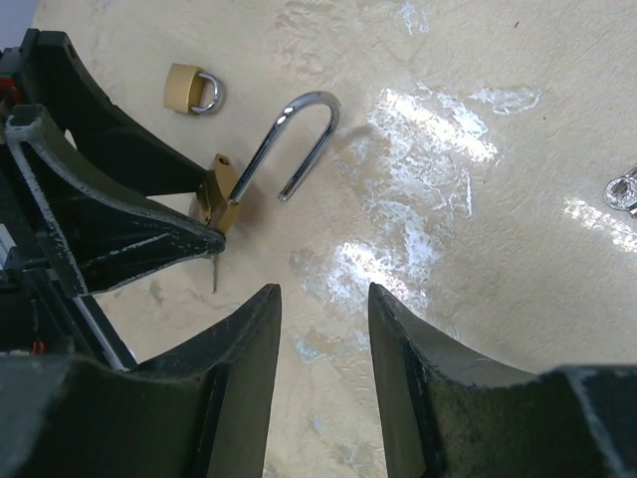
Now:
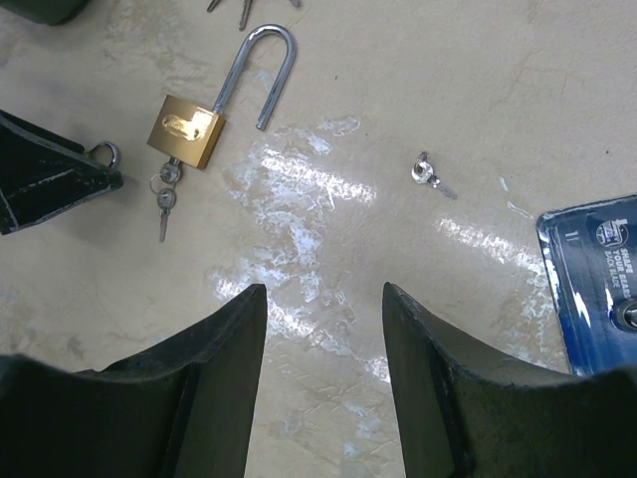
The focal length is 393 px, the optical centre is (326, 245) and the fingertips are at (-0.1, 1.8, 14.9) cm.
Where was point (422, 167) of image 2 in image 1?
[627, 185]
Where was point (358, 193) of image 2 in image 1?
[512, 202]
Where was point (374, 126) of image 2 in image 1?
[560, 108]
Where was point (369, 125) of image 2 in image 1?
[553, 106]
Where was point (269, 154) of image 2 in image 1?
[396, 124]
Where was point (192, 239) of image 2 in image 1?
[285, 211]
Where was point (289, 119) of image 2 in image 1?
[433, 78]
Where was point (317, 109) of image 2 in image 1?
[476, 69]
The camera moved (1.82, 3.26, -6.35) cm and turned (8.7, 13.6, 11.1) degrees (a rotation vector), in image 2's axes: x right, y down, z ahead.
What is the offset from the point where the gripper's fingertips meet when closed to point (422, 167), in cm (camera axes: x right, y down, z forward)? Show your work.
In image 1: (627, 185)
Lens distortion: small
Corrected for the turn = (627, 185) rotated by (-8.7, -13.6, -11.1) degrees = (487, 209)
Parallax in x = 487 - 422 = 65 px
Pixels from centre = 487 - 326 = 161 px
Depth = (focal length * move right - pixels from centre * move ahead) / parallax = (393 * 1.82 - 161 * (-6.35)) / 65 = (715.26 - (-1022.35)) / 65 = 1737.61 / 65 = 26.7 cm
Right of the camera = (x - centre x) * depth / focal length = (422 - 326) * 26.7 / 393 = 6.5 cm
Down from the camera = (y - centre y) * depth / focal length = (167 - 245) * 26.7 / 393 = -5.3 cm
Offset = (right, down, depth) - fingertips = (6.5, -5.3, 26.7) - (-0.1, 1.8, 14.9) = (6.6, -7.1, 11.8) cm
Between the fingers? no
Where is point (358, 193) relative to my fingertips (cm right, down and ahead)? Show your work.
In image 1: (512, 202)
Lens distortion: small
Corrected for the turn = (512, 202) rotated by (-8.7, -13.6, -11.1) degrees = (402, 239)
Parallax in y = 239 - 193 = 46 px
Pixels from centre = 239 - 245 = -6 px
Depth = (focal length * move down - pixels from centre * move ahead) / parallax = (393 * 3.26 - (-6) * (-6.35)) / 46 = (1281.18 - 38.1) / 46 = 1243.08 / 46 = 27.0 cm
Right of the camera = (x - centre x) * depth / focal length = (358 - 326) * 27.0 / 393 = 2.2 cm
Down from the camera = (y - centre y) * depth / focal length = (193 - 245) * 27.0 / 393 = -3.6 cm
Offset = (right, down, depth) - fingertips = (2.2, -3.6, 27.0) - (-0.1, 1.8, 14.9) = (2.3, -5.4, 12.1) cm
Between the fingers? no
